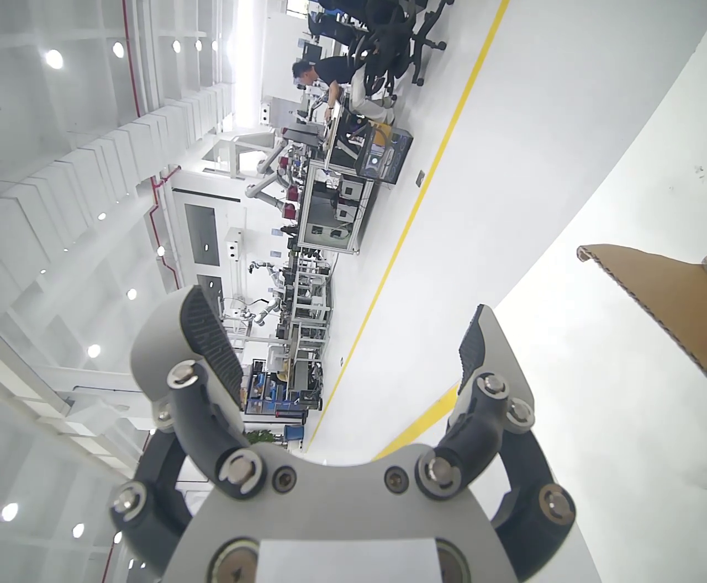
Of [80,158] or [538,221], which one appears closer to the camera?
[538,221]

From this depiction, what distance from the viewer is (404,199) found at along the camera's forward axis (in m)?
2.472

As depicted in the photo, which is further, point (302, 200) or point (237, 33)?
point (237, 33)

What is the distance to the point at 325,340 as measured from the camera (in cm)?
546.3

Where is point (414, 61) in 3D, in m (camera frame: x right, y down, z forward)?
(0.635, -2.143, 2.317)

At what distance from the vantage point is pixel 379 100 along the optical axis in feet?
9.975

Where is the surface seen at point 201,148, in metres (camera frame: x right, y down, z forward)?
(-4.368, -4.467, 7.823)

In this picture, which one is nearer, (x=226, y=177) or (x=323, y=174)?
(x=323, y=174)

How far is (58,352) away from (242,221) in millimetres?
5696

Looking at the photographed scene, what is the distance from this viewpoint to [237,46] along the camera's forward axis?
280.51 inches

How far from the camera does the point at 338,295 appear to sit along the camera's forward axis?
4784 millimetres

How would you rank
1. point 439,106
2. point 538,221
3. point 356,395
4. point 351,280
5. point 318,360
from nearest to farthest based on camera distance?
point 538,221, point 439,106, point 356,395, point 351,280, point 318,360

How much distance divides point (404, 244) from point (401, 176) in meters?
0.756

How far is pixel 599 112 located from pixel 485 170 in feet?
1.969

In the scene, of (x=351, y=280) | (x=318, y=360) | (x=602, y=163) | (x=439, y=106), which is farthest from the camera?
(x=318, y=360)

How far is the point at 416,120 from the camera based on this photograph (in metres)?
2.416

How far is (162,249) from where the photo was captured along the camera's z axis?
7334 mm

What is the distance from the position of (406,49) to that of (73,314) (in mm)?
7245

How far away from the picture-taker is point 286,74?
7448 millimetres

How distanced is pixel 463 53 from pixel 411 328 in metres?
2.027

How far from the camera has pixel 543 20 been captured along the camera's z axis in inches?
43.29

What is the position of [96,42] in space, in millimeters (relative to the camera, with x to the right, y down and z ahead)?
(-4514, -4580, 4137)

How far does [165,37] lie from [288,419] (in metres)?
9.324
